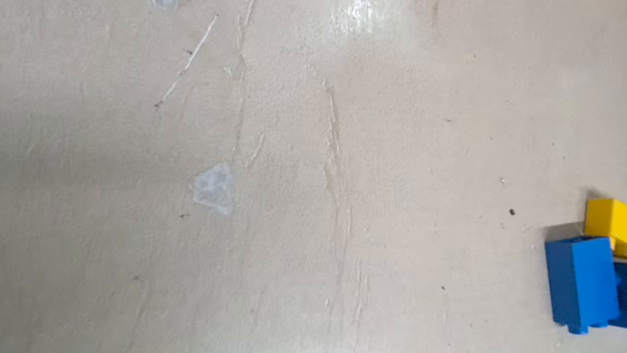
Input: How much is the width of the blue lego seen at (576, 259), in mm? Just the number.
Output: 33
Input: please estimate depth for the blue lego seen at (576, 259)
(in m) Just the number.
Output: 0.241
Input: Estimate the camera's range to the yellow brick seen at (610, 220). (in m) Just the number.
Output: 0.259
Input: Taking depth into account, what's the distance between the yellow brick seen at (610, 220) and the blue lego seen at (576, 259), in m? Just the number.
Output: 0.036
